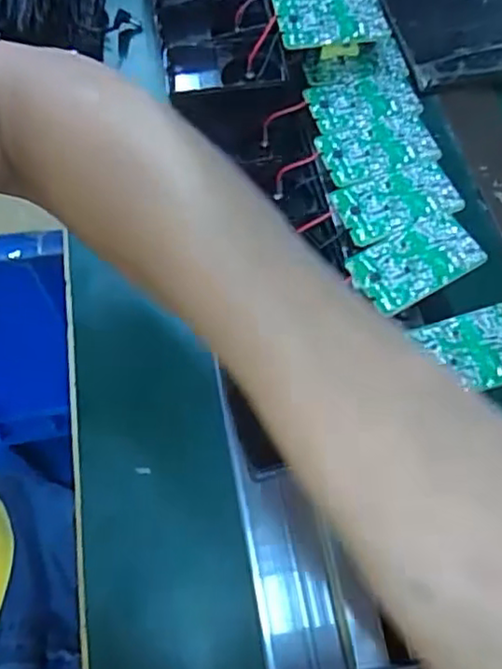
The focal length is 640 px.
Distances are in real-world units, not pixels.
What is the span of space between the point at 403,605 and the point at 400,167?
23.7 centimetres

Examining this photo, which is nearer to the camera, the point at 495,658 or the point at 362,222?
the point at 495,658

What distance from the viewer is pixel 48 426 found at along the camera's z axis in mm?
749

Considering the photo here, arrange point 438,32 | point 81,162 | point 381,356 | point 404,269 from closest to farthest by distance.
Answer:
point 381,356 < point 81,162 < point 404,269 < point 438,32

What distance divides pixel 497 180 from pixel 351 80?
0.148 m

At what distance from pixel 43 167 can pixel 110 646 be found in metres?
0.235

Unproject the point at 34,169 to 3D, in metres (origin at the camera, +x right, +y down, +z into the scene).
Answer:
(-0.088, -0.068, 0.263)

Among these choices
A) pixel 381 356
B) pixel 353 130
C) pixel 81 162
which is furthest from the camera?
pixel 353 130

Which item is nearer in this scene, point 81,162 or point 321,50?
point 81,162

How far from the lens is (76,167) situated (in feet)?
0.831

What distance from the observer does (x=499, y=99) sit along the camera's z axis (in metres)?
0.487

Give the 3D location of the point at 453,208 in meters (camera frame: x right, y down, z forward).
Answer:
(0.108, -0.068, 0.330)

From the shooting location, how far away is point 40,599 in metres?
0.440

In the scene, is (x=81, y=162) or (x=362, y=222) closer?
(x=81, y=162)

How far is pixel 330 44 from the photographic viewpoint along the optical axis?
0.367 metres

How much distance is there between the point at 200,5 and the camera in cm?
40.0

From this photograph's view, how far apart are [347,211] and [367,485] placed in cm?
18.9

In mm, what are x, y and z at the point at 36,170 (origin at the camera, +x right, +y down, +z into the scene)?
(-87, -68, 263)

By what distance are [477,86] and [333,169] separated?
22.4 cm

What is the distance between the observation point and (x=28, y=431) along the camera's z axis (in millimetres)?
749

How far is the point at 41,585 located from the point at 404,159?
364mm

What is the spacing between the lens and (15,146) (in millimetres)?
260

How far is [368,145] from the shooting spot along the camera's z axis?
1.151ft
